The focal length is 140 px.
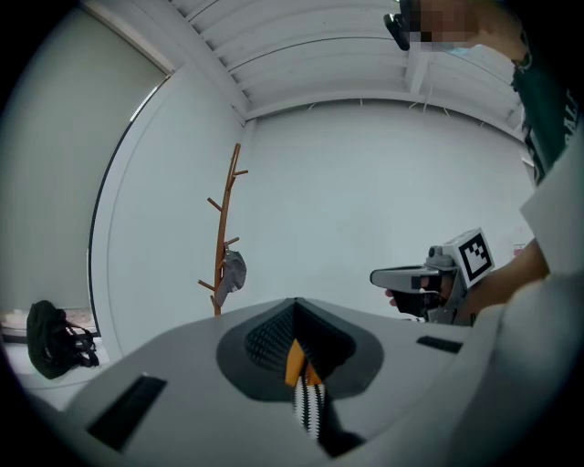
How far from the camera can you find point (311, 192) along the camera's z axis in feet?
3.592

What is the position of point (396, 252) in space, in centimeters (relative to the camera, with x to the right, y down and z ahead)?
(74.6, 13.3, 84.7)

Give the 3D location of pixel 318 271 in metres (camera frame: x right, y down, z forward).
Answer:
(0.188, 0.280, 0.988)

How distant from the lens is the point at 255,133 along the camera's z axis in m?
1.397

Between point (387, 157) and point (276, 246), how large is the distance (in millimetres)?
1227

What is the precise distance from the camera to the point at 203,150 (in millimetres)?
935

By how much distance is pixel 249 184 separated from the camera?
1286 millimetres

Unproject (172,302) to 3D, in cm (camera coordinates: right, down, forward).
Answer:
(-82.8, 47.3, 70.5)

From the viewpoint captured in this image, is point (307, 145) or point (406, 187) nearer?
point (406, 187)

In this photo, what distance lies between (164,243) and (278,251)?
0.830m

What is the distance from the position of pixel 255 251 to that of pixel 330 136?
1277 millimetres

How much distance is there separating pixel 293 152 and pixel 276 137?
1.081 feet

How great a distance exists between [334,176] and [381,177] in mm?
389

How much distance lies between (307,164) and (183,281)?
4.496 feet

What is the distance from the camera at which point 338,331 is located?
62mm

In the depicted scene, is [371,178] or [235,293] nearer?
[371,178]

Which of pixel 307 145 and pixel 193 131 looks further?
pixel 307 145

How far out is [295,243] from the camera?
1.072 meters

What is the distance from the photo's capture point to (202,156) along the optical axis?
0.939 m

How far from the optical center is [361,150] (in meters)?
1.020

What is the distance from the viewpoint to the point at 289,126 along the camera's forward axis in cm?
127.7
